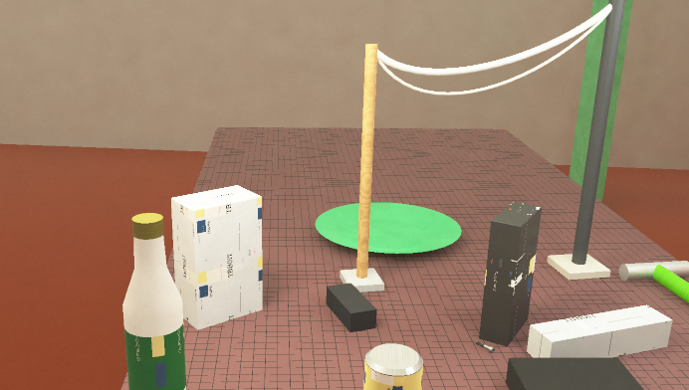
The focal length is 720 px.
1. What's nearer the camera in this picture, the bottle near (154,334) or the hammer near (681,289)?
the bottle
2. Order the spot at (339,182) and the spot at (584,350) by distance to the camera: which is closest?
the spot at (584,350)
3. From the camera, how far is the spot at (165,242)? Measure in cm.
about 287.1cm
4. What's the 3D distance the hammer near (681,289) to the spot at (186,271)? Measure in cm.
about 72.8cm
5. Give me the range from the camera to the spot at (229,251). Measure in cm.
about 96.0cm
6. Quick one: depth of the spot at (628,385)? Measure in cm.
about 81.2cm
